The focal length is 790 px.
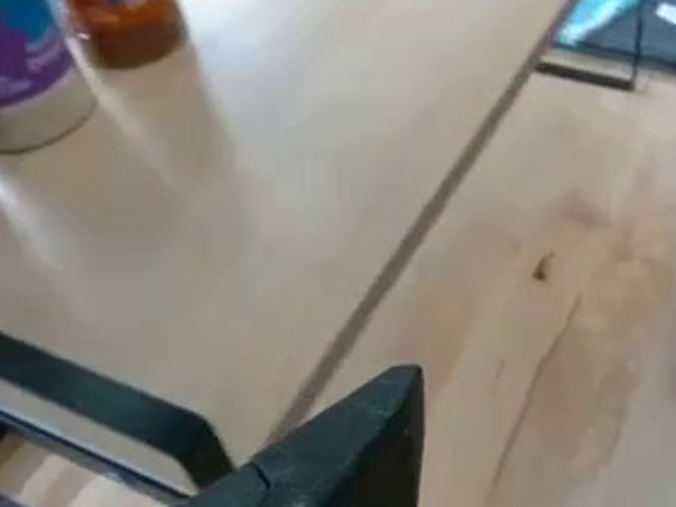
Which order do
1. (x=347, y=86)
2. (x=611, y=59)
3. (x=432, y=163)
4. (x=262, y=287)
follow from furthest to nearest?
1. (x=611, y=59)
2. (x=347, y=86)
3. (x=432, y=163)
4. (x=262, y=287)

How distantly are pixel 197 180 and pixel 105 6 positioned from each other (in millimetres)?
91

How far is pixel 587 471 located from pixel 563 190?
186 millimetres

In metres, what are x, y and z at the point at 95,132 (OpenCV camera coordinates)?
(-0.090, -0.046, 0.322)

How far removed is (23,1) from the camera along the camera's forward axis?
0.293m

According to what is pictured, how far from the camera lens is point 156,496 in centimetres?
22.5

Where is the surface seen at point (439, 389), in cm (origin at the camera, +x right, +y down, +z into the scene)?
(5.1, 6.7, 38.3)

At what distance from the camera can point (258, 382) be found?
8.94 inches

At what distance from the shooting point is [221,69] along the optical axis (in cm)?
33.9

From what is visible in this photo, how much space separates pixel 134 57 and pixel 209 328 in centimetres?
15.3

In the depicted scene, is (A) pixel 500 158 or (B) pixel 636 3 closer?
(A) pixel 500 158

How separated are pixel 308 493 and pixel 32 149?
28.0 centimetres

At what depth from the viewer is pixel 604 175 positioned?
1.524ft

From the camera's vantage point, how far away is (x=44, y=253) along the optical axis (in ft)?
0.919

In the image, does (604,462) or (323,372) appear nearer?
(323,372)

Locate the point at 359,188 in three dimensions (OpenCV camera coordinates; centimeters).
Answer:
(0.9, -2.3, 27.5)

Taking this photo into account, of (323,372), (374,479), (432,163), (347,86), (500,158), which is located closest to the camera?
(374,479)

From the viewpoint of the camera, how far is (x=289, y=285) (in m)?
0.250

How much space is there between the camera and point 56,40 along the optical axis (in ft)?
1.023

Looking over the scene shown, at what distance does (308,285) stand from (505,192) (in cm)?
25.2

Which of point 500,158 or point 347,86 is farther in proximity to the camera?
point 500,158

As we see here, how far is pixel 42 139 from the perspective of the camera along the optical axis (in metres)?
0.319

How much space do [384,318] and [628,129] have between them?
212 mm
